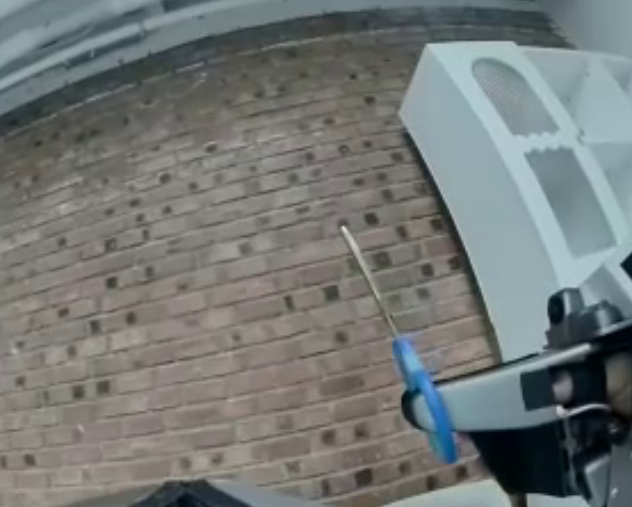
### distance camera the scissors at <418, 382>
Maybe 0.198 meters.

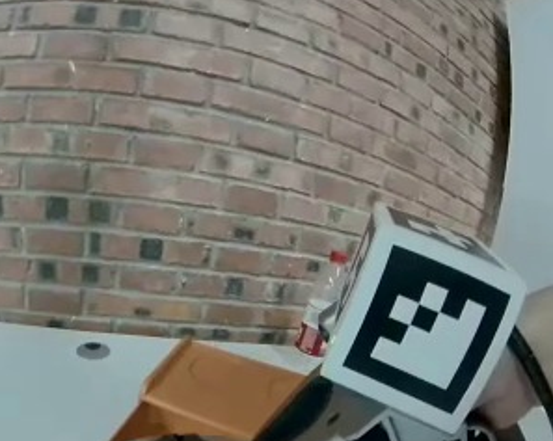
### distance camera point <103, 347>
Maybe 0.386 meters.

